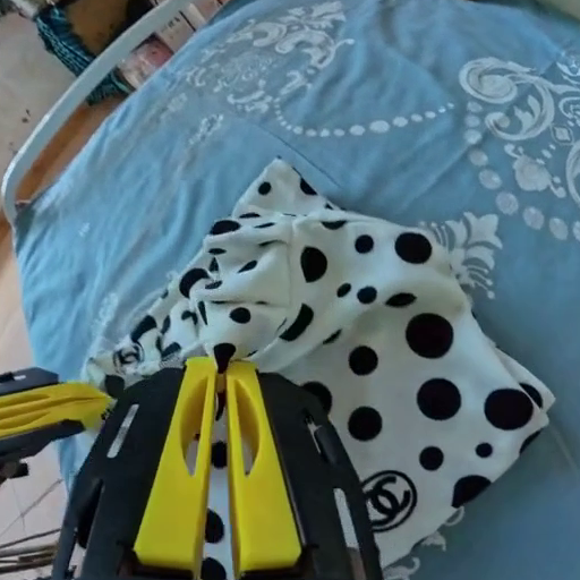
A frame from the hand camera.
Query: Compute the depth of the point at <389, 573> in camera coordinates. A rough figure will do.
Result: Depth: 160 millimeters.
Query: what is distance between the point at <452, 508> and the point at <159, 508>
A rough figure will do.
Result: The distance is about 200 millimeters.
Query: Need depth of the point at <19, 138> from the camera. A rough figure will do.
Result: Close to 1928 millimeters.
